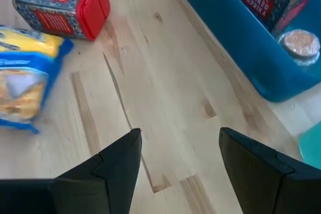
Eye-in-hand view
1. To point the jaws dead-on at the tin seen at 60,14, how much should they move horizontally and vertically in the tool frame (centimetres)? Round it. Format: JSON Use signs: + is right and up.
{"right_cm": -12, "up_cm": 8}
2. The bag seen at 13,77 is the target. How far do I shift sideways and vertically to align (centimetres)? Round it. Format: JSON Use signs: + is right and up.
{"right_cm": -16, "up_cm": 2}
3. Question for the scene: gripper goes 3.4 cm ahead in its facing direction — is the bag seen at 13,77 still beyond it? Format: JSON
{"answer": true}
